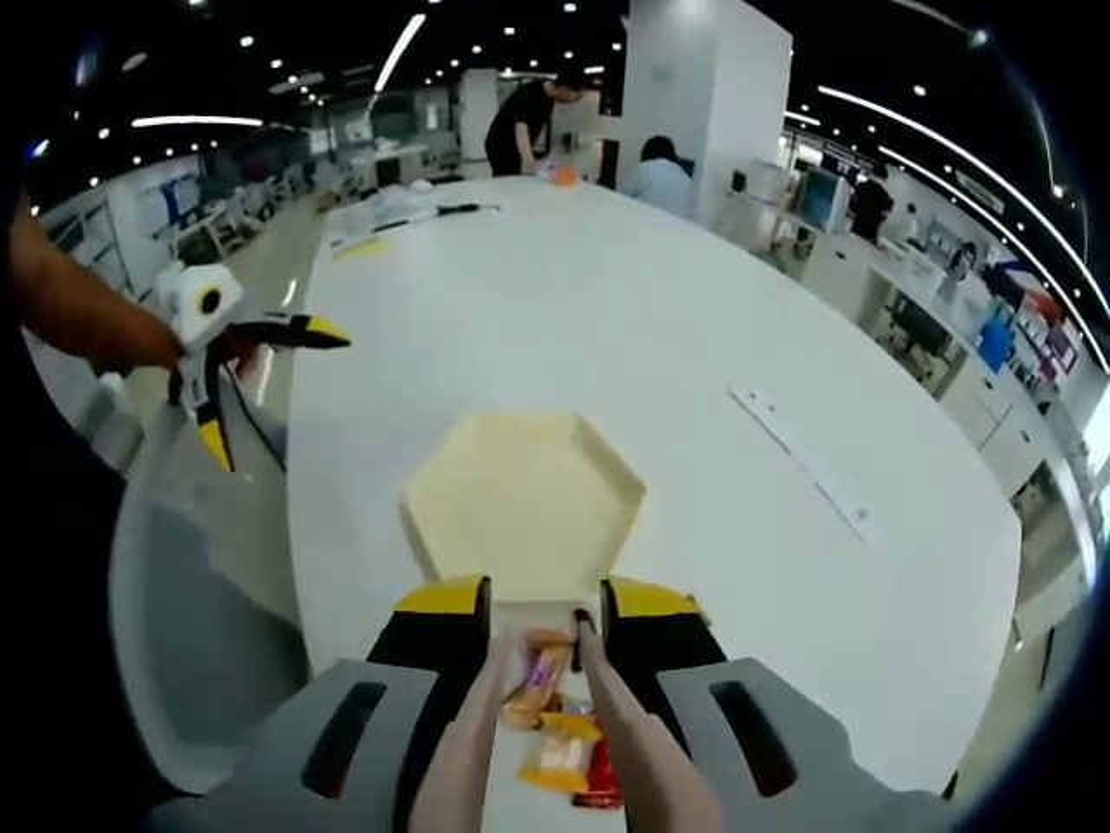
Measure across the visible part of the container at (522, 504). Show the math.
True span ~ 20.1 cm
Opposite edges: (422, 466), (625, 539)
Span in pixels = sqrt((625 - 422)**2 + (539 - 466)**2) = 216 px
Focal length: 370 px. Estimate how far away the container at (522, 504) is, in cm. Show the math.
Distance from the camera = focal length * true span / span in pixels = 370 * 20.1 / 216 = 34.4 cm
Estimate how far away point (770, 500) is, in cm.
35.6
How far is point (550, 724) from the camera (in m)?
0.199
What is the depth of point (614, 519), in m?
0.334
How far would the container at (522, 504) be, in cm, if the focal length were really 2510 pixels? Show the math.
Distance from the camera = focal length * true span / span in pixels = 2510 * 20.1 / 216 = 233.6 cm
